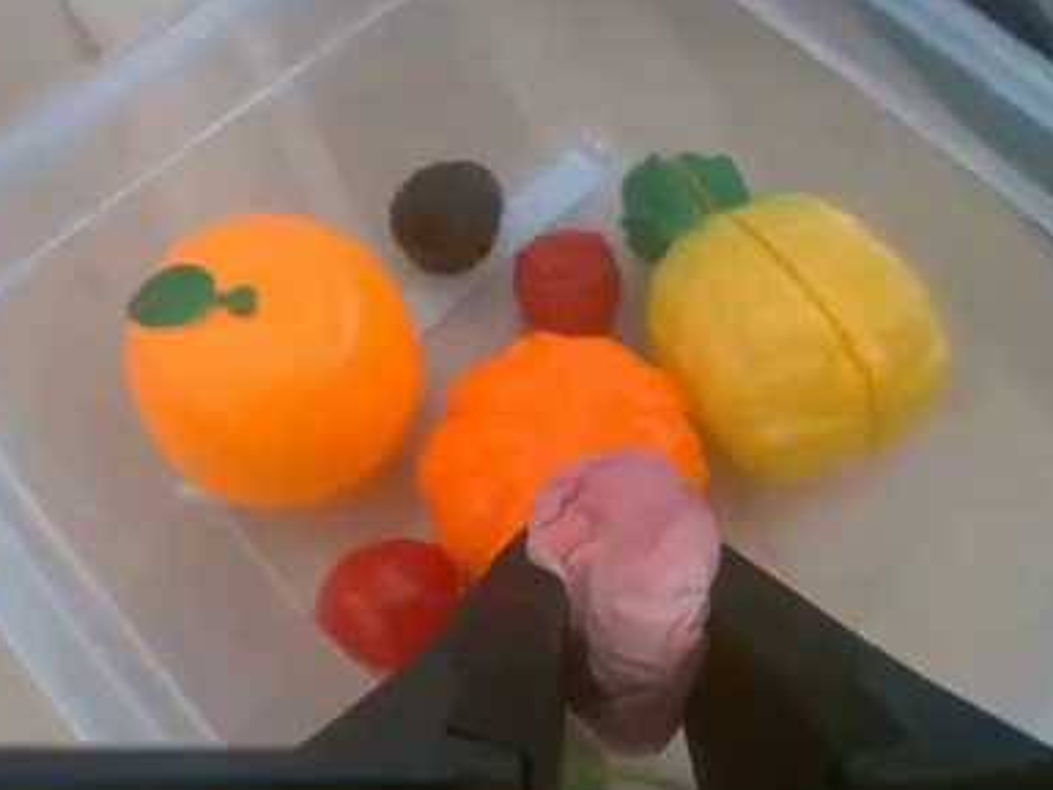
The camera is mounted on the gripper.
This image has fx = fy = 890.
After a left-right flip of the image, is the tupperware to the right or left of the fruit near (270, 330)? Left
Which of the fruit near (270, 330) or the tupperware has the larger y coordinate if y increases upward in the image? The fruit
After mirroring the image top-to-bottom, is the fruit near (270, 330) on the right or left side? Left
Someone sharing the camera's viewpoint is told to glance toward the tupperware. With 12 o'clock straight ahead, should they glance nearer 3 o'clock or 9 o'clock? 3 o'clock
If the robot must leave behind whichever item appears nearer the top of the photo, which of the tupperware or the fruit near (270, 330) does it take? The tupperware
